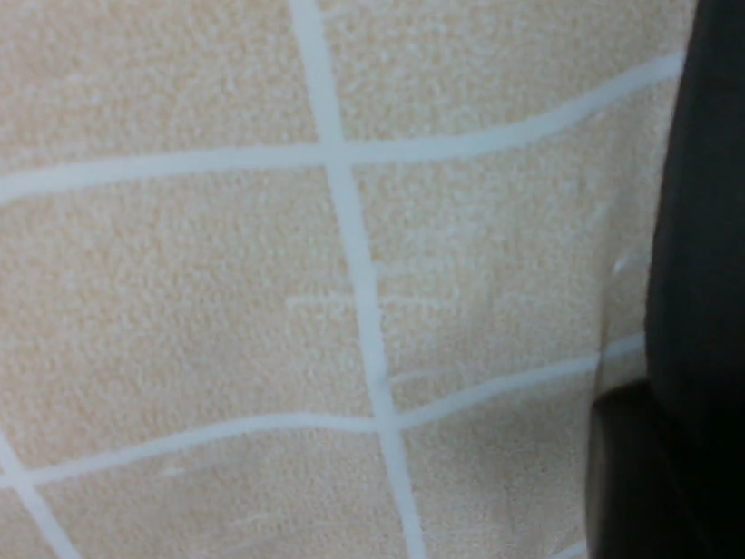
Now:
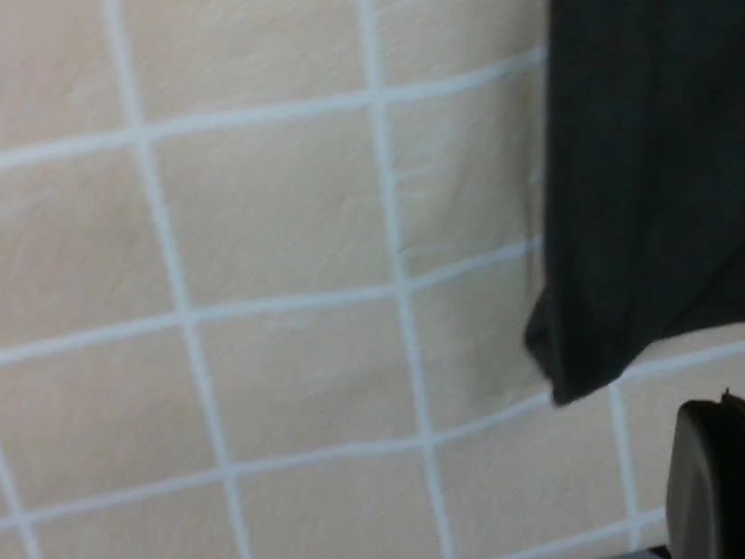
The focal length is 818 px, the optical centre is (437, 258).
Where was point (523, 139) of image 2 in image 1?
[610, 209]
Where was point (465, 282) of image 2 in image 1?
[490, 414]
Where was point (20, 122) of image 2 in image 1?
out of view
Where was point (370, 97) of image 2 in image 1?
[344, 145]
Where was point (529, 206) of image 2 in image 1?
[605, 307]
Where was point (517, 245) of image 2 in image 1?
[581, 359]
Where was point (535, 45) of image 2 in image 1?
[656, 55]
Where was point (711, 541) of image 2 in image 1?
on the gripper
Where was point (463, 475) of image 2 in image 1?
out of view
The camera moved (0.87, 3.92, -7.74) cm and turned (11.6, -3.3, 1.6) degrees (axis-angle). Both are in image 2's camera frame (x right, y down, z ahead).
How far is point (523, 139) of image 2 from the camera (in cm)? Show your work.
Match in image 1: (610, 209)
Lens distortion: small
With the camera's turn undone = (610, 209) rotated by (-11.6, 3.3, -1.6) degrees = (662, 370)
Disparity in y = 370 - 139 = 231 px
Pixels from centre = 370 - 258 = 112 px
Depth = (focal length * move down - pixels from centre * move ahead) / disparity = (818 * 3.92 - 112 * (-7.74)) / 231 = (3206.56 - (-866.88)) / 231 = 4073.44 / 231 = 17.6 cm
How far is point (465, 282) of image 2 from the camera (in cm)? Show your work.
Match in image 1: (490, 414)
Lens distortion: small
With the camera's turn undone = (490, 414) rotated by (-11.6, 3.3, -1.6) degrees = (550, 594)
Disparity in y = 594 - 282 = 312 px
Pixels from centre = 594 - 258 = 336 px
Depth = (focal length * move down - pixels from centre * move ahead) / disparity = (818 * 3.92 - 336 * (-7.74)) / 312 = (3206.56 - (-2600.64)) / 312 = 5807.2 / 312 = 18.6 cm
